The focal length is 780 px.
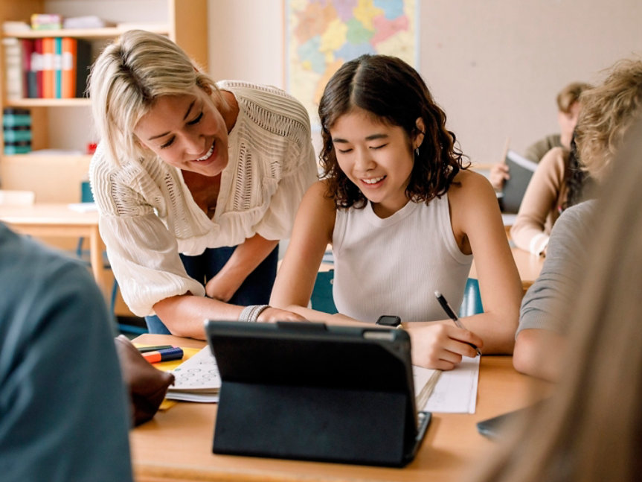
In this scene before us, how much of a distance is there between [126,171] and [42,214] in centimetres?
213

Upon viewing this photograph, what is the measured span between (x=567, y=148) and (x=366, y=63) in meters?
1.50

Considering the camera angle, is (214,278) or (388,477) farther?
(214,278)

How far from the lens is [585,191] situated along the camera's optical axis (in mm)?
2210

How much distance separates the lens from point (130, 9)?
15.1ft

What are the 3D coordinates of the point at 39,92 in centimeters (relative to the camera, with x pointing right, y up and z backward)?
(-161, 85, -449)

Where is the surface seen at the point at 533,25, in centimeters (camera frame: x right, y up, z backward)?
(117, 118, -418)

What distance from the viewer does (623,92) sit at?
1.27 metres

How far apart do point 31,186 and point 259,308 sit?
346 cm

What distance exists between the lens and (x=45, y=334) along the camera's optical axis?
632mm

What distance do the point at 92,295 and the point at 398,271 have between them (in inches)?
42.8

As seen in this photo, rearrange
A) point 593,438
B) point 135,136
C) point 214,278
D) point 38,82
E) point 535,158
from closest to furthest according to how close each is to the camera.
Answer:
point 593,438, point 135,136, point 214,278, point 535,158, point 38,82

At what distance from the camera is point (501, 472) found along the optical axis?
0.45 meters

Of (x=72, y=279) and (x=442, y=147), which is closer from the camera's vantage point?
(x=72, y=279)

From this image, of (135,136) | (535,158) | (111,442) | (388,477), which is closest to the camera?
(111,442)

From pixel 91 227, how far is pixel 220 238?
1663 mm

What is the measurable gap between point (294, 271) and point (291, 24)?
3.11 meters

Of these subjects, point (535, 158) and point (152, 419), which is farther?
point (535, 158)

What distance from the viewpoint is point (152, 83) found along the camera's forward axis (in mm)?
1570

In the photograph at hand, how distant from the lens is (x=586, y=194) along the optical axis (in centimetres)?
211

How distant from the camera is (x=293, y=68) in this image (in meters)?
4.51

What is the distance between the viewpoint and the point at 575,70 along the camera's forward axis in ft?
13.7

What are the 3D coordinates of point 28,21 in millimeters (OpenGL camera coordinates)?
(-1732, 1299, -4662)
